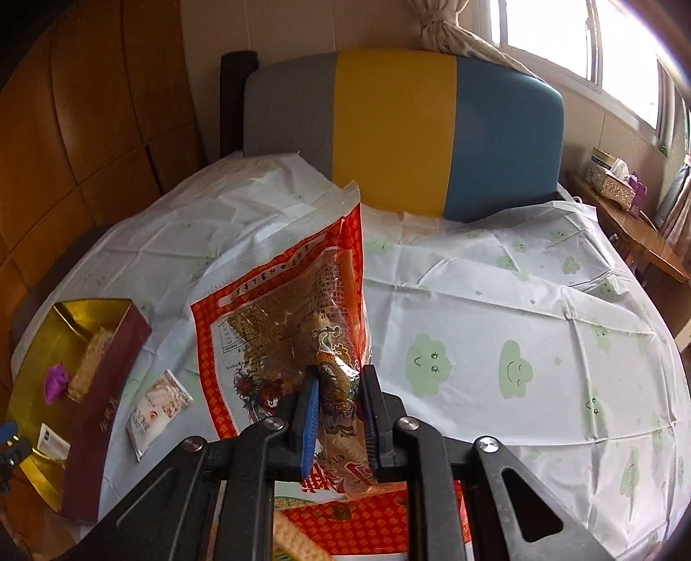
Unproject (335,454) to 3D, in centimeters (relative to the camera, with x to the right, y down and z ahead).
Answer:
(-0.2, 6.7, 10.3)

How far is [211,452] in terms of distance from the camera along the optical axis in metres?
0.065

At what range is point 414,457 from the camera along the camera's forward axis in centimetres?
6.4

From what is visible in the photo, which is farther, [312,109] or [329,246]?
[312,109]

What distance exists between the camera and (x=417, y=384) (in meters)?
0.229

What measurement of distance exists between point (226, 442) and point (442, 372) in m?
0.213

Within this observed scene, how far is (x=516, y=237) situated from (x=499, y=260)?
169 mm

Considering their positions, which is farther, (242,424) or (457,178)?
(457,178)

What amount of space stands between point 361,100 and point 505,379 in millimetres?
820

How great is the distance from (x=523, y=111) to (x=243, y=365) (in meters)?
0.914

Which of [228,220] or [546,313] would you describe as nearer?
[546,313]

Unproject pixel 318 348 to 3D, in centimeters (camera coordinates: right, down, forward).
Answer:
(-0.9, 2.1, 11.4)

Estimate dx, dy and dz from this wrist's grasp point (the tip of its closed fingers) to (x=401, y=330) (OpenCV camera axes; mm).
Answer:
(63, -6, 140)

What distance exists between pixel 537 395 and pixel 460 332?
11.3 cm

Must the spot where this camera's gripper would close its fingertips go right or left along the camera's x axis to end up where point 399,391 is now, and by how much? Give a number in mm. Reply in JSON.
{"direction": "right", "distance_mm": 53}

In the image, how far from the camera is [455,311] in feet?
0.924

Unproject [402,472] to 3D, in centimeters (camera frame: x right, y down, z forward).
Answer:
(1.8, 5.0, 6.4)

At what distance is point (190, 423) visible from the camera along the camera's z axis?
7.88 inches

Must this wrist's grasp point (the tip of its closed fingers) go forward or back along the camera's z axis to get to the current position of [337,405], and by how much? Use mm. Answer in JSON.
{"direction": "back", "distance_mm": 25}

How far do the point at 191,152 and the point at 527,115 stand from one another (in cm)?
151.2

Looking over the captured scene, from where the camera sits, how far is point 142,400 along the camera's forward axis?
194 mm

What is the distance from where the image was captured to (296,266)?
13.8 cm

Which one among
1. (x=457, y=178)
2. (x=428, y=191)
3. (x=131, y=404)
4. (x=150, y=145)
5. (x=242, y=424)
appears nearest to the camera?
(x=242, y=424)

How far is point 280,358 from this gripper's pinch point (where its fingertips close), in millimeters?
33

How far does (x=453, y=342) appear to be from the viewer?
0.256 meters

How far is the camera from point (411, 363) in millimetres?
244

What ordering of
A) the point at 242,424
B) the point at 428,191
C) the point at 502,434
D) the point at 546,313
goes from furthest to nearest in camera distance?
the point at 428,191
the point at 546,313
the point at 502,434
the point at 242,424
